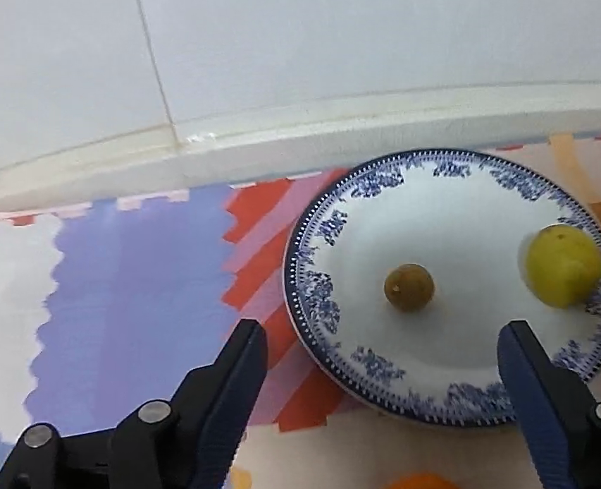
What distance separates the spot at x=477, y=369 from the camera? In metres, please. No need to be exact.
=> About 0.22 metres.
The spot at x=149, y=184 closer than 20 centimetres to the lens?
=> No.
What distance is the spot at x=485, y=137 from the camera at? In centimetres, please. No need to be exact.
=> About 33 centimetres.
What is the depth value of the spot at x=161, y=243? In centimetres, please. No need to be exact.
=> About 31 centimetres.
